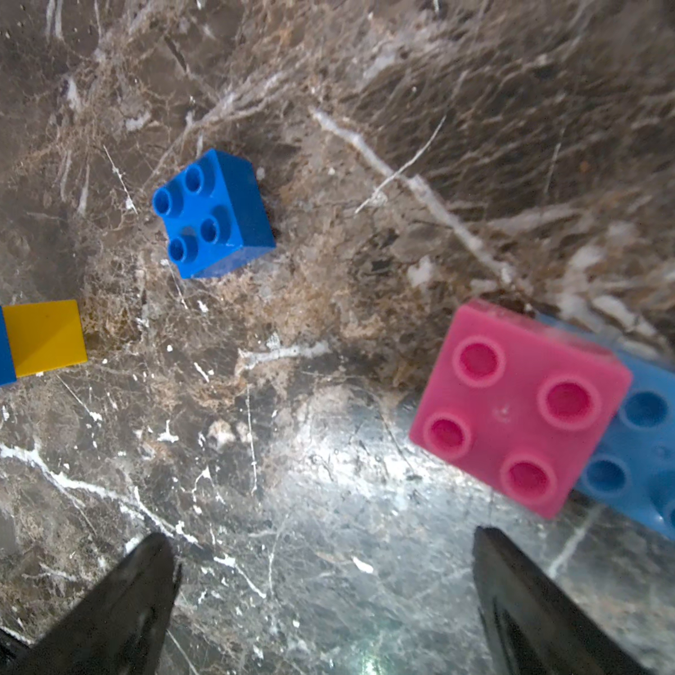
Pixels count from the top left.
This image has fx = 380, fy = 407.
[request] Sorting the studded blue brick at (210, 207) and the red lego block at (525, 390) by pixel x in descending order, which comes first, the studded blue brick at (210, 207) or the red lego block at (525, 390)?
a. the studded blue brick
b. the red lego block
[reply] b. the red lego block
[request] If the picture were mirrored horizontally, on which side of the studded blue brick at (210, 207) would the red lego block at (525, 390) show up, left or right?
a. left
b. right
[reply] a. left
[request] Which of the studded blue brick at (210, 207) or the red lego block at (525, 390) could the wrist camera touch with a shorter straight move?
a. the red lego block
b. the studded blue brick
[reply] a. the red lego block
